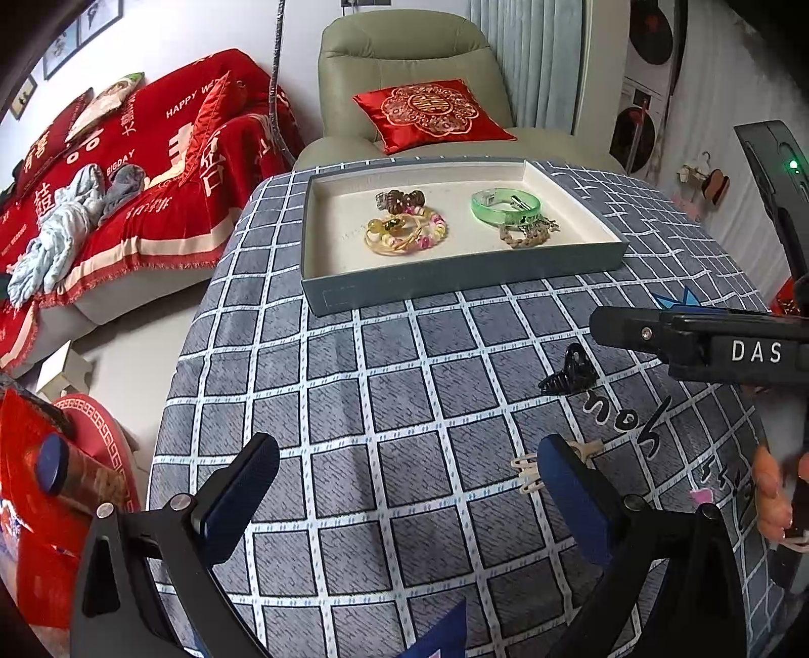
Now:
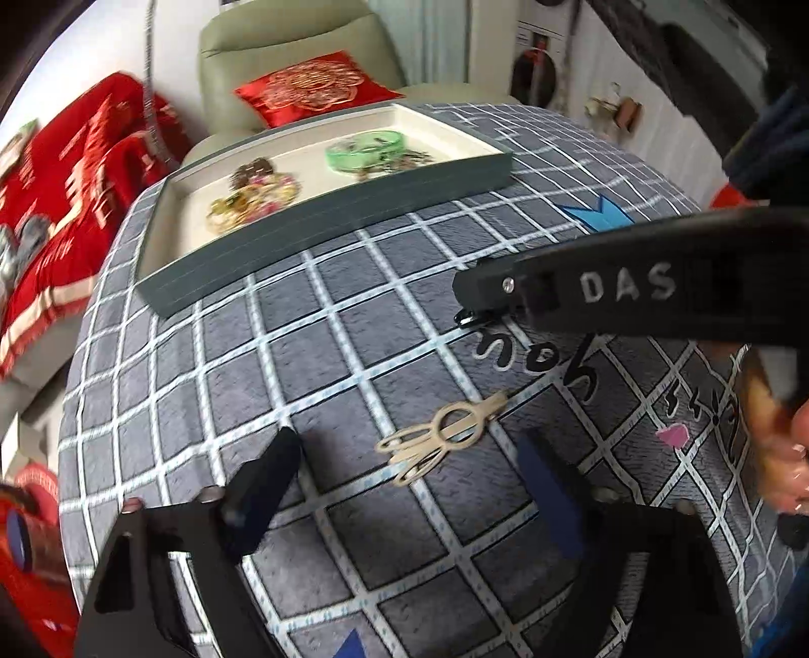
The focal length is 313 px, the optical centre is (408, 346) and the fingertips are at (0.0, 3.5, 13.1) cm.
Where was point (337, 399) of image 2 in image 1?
[486, 422]
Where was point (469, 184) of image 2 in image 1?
[590, 263]
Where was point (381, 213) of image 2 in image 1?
[522, 275]
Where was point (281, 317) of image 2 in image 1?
[442, 346]
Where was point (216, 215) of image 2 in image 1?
[371, 233]
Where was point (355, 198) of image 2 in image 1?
[506, 259]
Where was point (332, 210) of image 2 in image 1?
[488, 266]
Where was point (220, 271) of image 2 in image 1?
[386, 291]
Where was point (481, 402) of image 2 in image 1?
[585, 444]
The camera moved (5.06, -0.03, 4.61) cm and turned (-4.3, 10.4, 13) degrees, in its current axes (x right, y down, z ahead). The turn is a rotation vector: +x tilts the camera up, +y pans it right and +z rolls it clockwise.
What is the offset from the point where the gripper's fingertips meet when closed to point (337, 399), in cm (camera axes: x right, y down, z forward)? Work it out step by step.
Match in image 1: (486, 422)
Lens distortion: small
Without the rotation = (486, 422) rotated by (4.3, -10.4, -13) degrees = (439, 383)
Disparity in x = 439 - 337 = 102 px
Pixels from centre = 439 - 408 = 31 px
Depth = (focal length * move right - pixels from centre * move ahead) / disparity = (313 * 5.06 - 31 * 4.61) / 102 = (1583.78 - 142.91) / 102 = 1440.87 / 102 = 14.1 cm
Right of the camera ≈ -3.3 cm
Down from the camera ≈ 2.5 cm
From the fingertips = (right, down, depth) - fingertips = (-3.3, 2.5, 14.1) - (0.0, 3.5, 13.1) = (-3.3, -1.0, 1.0) cm
If I closed now, would that point be between the fingertips? maybe
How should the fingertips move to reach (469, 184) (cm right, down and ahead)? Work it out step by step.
Match in image 1: (590, 263)
Lens distortion: too large to triangulate
Estimated depth ≈ 21.2 cm
Right of the camera ≈ 4.7 cm
Down from the camera ≈ -12.3 cm
From the fingertips = (right, down, depth) - fingertips = (4.7, -12.3, 21.2) - (0.0, 3.5, 13.1) = (4.7, -15.8, 8.1) cm
If I closed now, would that point be between the fingertips? no
